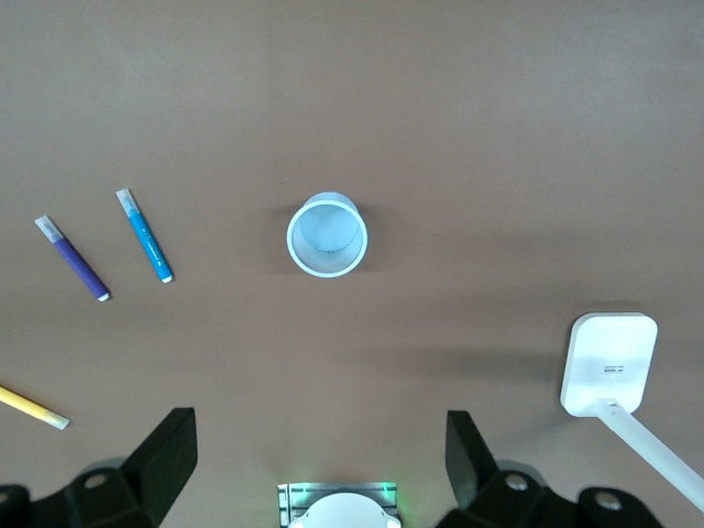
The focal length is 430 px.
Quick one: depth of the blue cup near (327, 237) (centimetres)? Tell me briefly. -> The depth is 57.3 centimeters.
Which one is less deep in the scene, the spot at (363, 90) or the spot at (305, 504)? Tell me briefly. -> The spot at (363, 90), I think.
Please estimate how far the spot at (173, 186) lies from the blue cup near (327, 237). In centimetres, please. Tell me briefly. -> 21.1 centimeters
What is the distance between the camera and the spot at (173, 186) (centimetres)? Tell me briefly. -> That's 55.3 centimeters.
